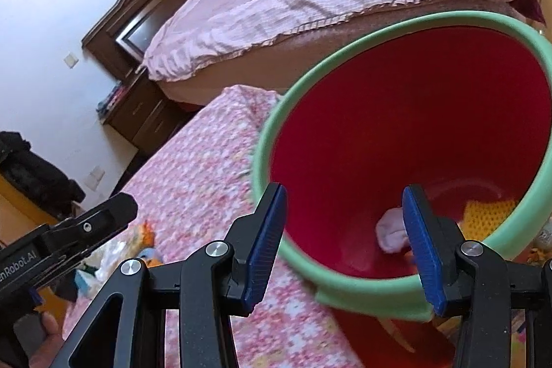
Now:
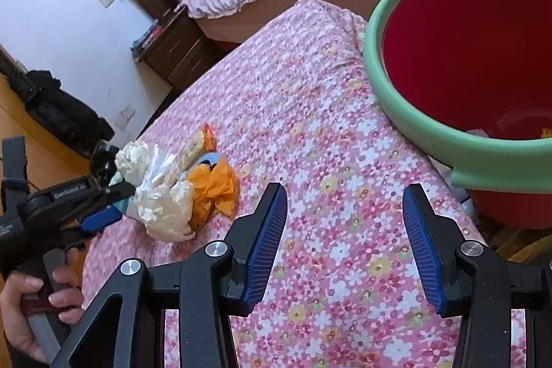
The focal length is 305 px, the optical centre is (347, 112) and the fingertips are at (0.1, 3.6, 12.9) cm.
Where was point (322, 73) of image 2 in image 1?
[229, 181]
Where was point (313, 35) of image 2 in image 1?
[228, 135]
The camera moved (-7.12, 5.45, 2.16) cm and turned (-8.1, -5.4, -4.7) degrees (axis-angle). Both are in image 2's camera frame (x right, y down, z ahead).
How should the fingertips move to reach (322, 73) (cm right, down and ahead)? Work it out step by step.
Match in image 1: (229, 181)
Lens distortion: too large to triangulate
Depth by eye: about 27.3 cm
Right of the camera = (x - centre x) * depth / focal length = (322 - 347) * 27.3 / 305 = -2.2 cm
Down from the camera = (y - centre y) * depth / focal length = (73 - 112) * 27.3 / 305 = -3.5 cm
From the fingertips = (right, down, depth) - fingertips = (-2.2, -3.5, 27.3) - (0.1, 3.6, 12.9) = (-2.3, -7.1, 14.4) cm
Between the fingers? no
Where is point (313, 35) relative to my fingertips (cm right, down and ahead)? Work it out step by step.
Match in image 1: (228, 135)
Lens distortion: too large to triangulate
Depth by eye: about 33.4 cm
Right of the camera: about -3.8 cm
Down from the camera: about -8.7 cm
From the fingertips = (right, down, depth) - fingertips = (-3.8, -8.7, 33.4) - (0.1, 3.6, 12.9) = (-3.9, -12.3, 20.5) cm
Between the fingers? no
